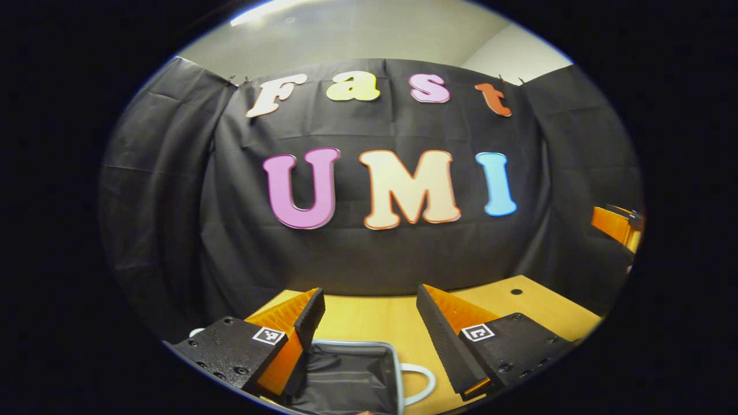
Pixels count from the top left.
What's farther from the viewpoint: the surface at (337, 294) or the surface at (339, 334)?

The surface at (337, 294).

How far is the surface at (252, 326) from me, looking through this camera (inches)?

About 2.4 inches.

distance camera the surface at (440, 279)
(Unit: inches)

About 24.6 inches.

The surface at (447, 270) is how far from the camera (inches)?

About 24.4 inches.

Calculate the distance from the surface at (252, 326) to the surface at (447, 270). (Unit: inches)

About 27.1 inches.

